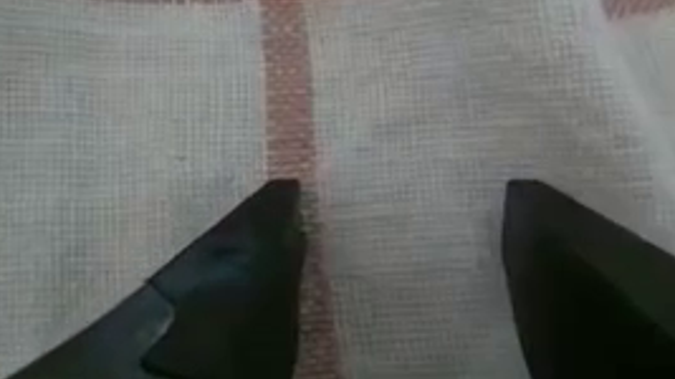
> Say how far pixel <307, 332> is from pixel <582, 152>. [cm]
That's roughly 4.4cm.
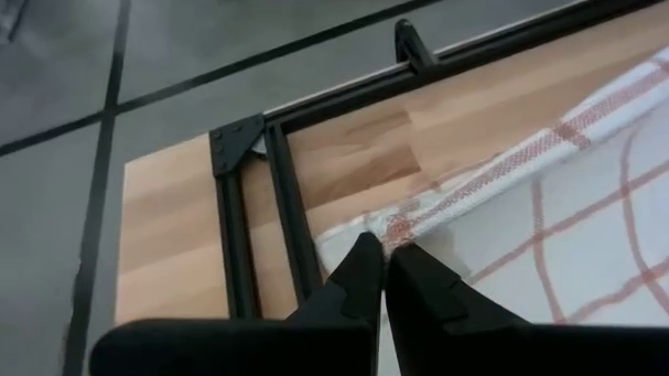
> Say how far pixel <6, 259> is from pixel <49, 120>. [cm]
That's roughly 69.9cm.
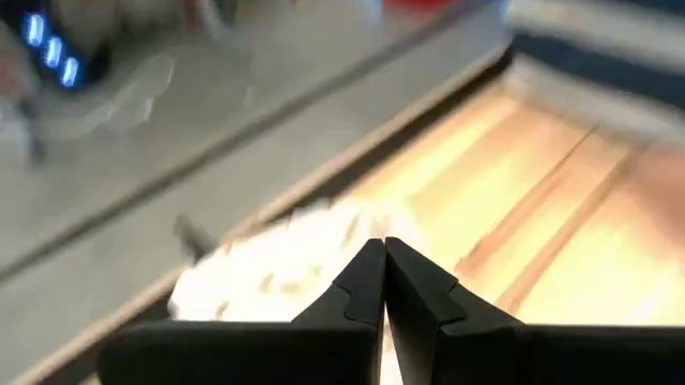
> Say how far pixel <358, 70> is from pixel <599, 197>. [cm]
That's roughly 161.5cm.
